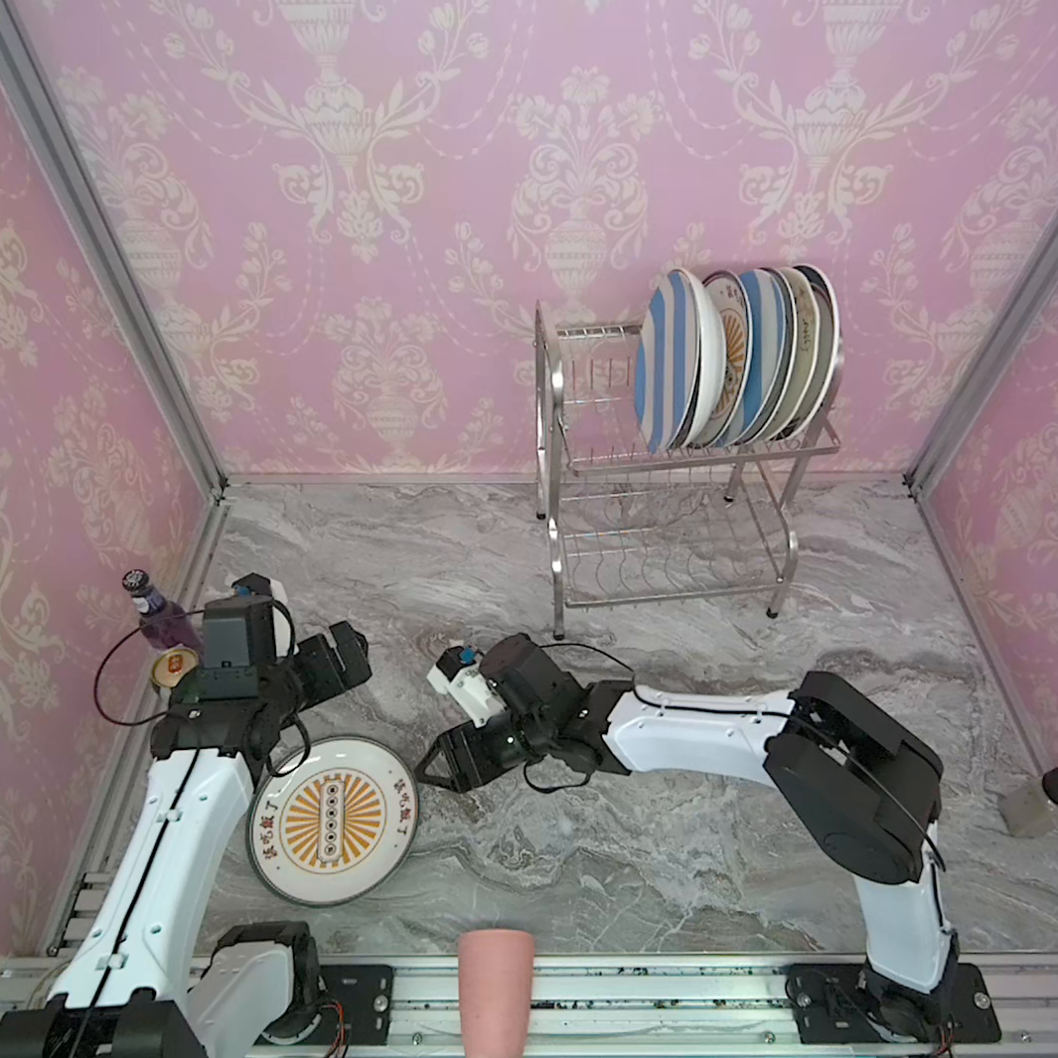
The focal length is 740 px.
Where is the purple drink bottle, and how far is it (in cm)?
(164, 623), 89.5 cm
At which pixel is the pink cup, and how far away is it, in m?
(496, 964), 0.727 m
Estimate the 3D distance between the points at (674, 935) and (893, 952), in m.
0.243
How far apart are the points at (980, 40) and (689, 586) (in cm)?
71.2
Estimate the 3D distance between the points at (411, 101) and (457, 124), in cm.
5.5
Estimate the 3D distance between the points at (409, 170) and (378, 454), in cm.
47.6
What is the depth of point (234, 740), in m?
0.554
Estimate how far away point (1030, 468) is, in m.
1.014
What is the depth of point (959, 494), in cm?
117.9
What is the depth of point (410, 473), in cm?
127.4
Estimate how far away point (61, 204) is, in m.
0.879
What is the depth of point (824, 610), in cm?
107.5
